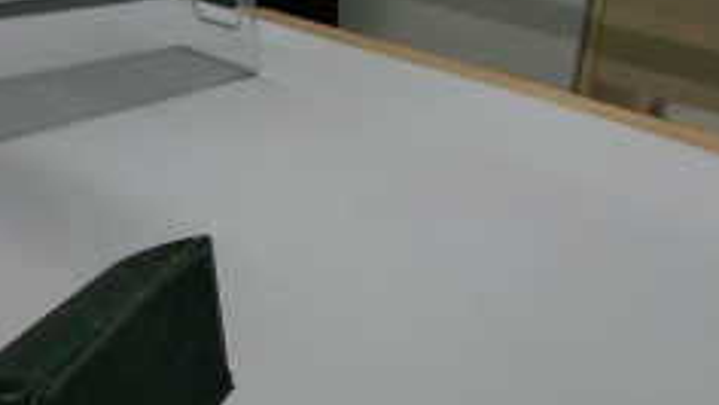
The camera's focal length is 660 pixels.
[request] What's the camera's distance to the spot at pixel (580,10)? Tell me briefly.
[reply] It's roughly 145.5 cm from the lens.
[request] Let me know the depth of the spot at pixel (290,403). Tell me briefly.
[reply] I'd say 21.9 cm.
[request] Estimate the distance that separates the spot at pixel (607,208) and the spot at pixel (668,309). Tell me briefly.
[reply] My estimate is 8.9 cm.
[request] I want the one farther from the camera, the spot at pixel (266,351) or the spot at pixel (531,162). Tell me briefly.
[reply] The spot at pixel (531,162) is more distant.
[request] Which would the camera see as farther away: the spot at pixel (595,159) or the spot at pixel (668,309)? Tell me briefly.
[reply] The spot at pixel (595,159), I'd say.
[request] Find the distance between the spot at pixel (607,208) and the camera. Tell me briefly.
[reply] Close to 33.6 cm.
